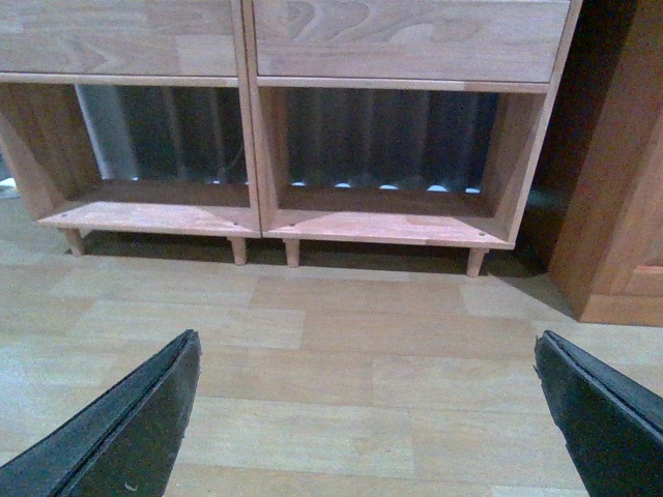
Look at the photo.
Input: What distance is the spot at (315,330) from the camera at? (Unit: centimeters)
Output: Close to 87.1 centimeters.
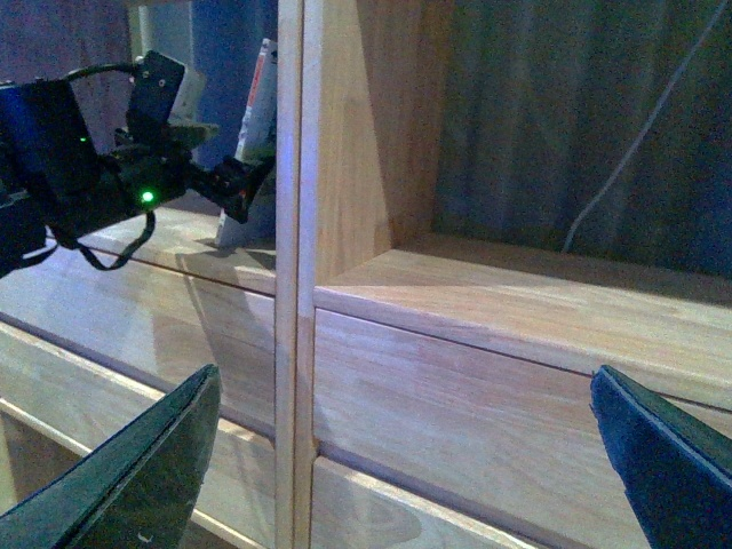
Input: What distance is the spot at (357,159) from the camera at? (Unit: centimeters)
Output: Close to 40.7 centimeters.
